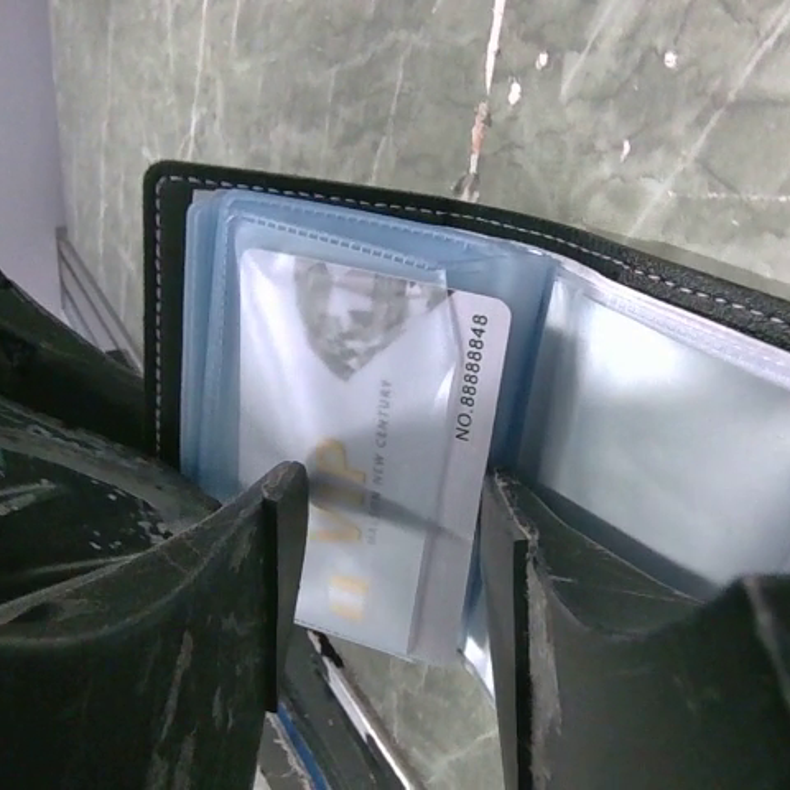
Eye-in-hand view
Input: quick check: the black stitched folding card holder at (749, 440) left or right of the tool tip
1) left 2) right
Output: 2
